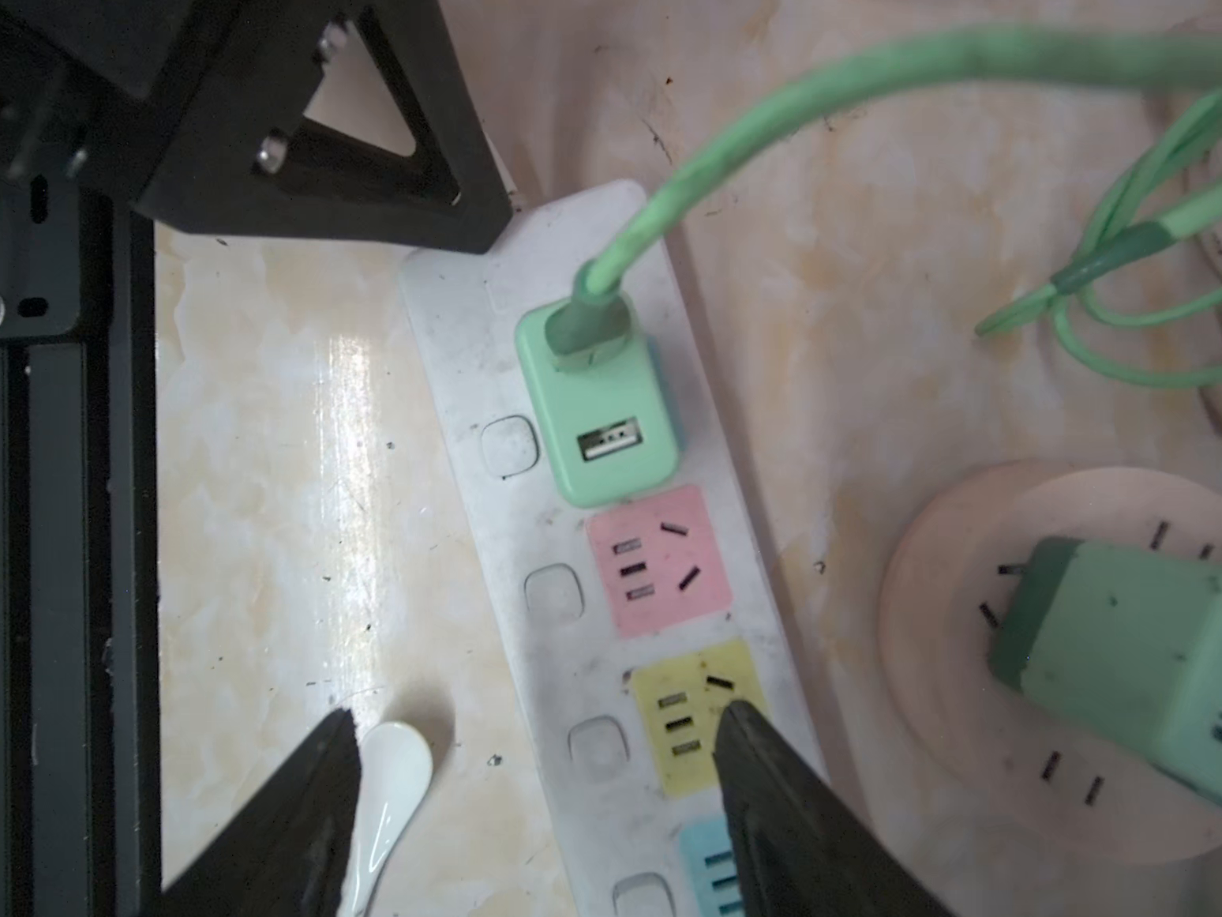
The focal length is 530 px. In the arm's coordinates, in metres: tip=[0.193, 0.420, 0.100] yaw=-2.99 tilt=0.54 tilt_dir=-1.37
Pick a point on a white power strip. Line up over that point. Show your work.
White power strip: at (635, 834)
Going straight down, the gripper lands at: (537, 636)
Error right in the picture ≈ 0.027 m
Error up in the picture ≈ -0.051 m
Picture right, in the arm's axes = (cos(yaw), sin(yaw)) = (cos(-2.99), sin(-2.99)) = (-0.989, -0.151)
Picture up, in the arm's axes = (-sin(yaw), cos(yaw)) = (0.151, -0.989)
Move = error right × picture right + error up × picture up = 0.027 × (-0.989, -0.151) + (-0.051) × (0.151, -0.989) = (-0.034, 0.046) m
New position = tip + move = (0.193, 0.420) + (-0.034, 0.046) = (0.159, 0.466) m
Length of the move = √((-0.034)² + 0.046²) = 0.057 m
Lined up before the move (within 0.02 m)? 0.057 ≥ 0.02, so no
